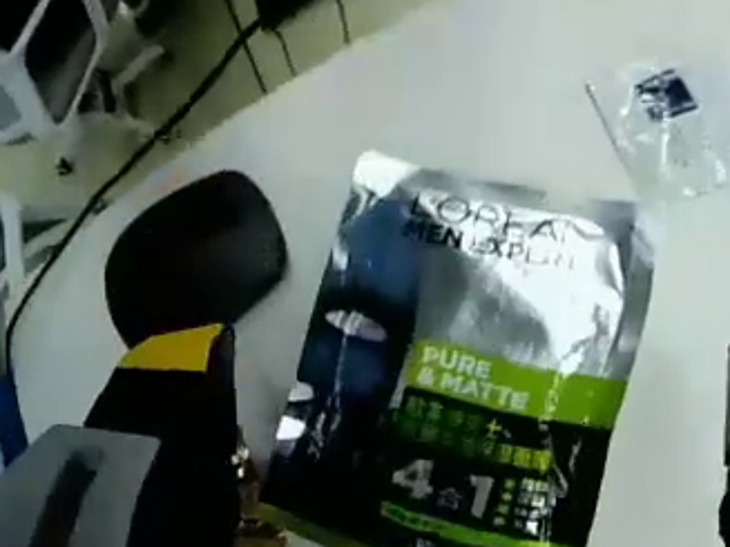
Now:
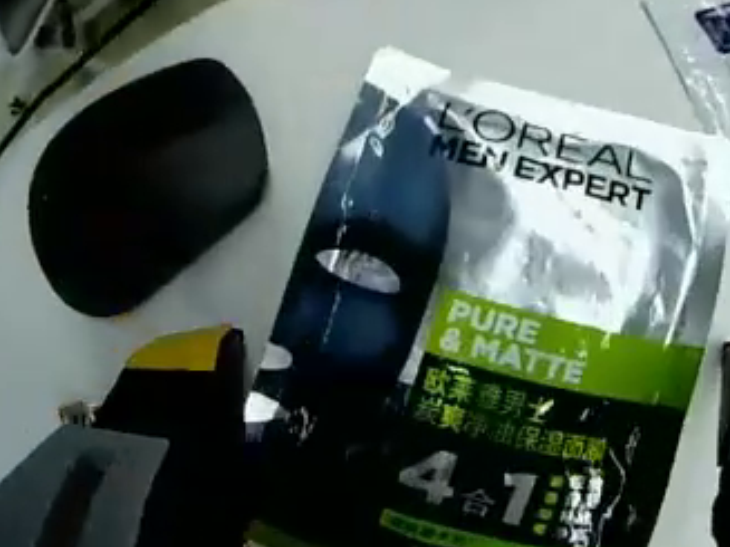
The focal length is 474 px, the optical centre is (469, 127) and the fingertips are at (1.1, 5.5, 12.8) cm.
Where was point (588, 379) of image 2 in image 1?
[530, 405]
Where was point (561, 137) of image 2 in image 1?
[507, 216]
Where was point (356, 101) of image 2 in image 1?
[348, 197]
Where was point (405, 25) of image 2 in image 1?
[384, 127]
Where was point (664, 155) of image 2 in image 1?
[594, 224]
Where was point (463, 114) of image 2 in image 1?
[429, 202]
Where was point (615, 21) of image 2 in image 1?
[559, 104]
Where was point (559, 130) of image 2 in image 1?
[505, 210]
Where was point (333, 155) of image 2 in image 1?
[334, 239]
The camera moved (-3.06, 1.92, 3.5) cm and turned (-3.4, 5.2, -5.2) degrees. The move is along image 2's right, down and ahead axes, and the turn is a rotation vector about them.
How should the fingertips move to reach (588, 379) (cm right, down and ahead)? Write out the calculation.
In image 1: (530, 405)
Lens distortion: significant, but it mostly cancels in the depth
With the camera's turn undone = (530, 405) rotated by (3.4, -5.2, 5.2) degrees = (462, 369)
Shift in x = 462 - 588 = -126 px
Pixels from centre = 462 - 469 = -7 px
Depth = (focal length * move right - pixels from centre * move ahead) / shift = (474 * (-3.06) - (-7) * 3.5) / (-126) = (-1450.44 - (-24.5)) / (-126) = -1425.94 / (-126) = 11.3 cm
Right of the camera ≈ 3.2 cm
Down from the camera ≈ 6.8 cm
From the fingertips = (right, down, depth) - fingertips = (3.2, 6.8, 11.3) - (1.1, 5.5, 12.8) = (2.1, 1.3, -1.5) cm
Between the fingers? maybe
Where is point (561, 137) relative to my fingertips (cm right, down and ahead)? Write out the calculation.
In image 1: (507, 216)
Lens distortion: small
With the camera's turn undone = (507, 216) rotated by (3.4, -5.2, 5.2) degrees = (457, 188)
Shift in x = 457 - 561 = -104 px
Pixels from centre = 457 - 469 = -12 px
Depth = (focal length * move right - pixels from centre * move ahead) / shift = (474 * (-3.06) - (-12) * 3.5) / (-104) = (-1450.44 - (-42)) / (-104) = -1408.44 / (-104) = 13.5 cm
Right of the camera = (x - centre x) * depth / focal length = (561 - 469) * 13.5 / 474 = 2.6 cm
Down from the camera = (y - centre y) * depth / focal length = (137 - 127) * 13.5 / 474 = 0.3 cm
From the fingertips = (right, down, depth) - fingertips = (2.6, 0.3, 13.5) - (1.1, 5.5, 12.8) = (1.5, -5.2, 0.7) cm
Between the fingers? no
